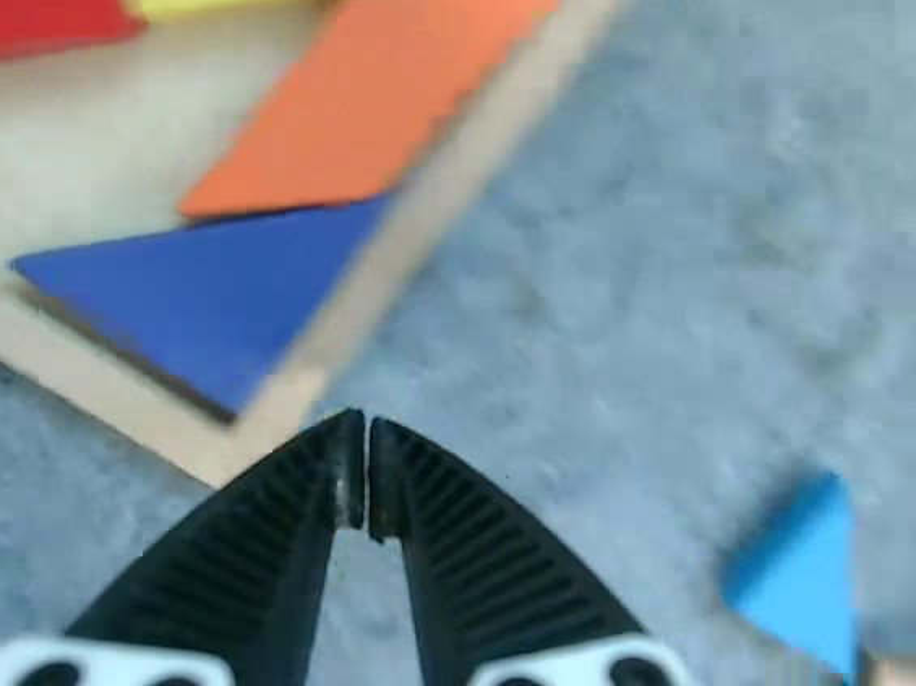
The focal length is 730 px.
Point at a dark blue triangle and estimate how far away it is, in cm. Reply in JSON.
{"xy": [209, 289], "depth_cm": 12.8}
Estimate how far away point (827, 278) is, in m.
0.143
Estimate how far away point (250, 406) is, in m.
0.134
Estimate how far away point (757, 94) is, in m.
0.134
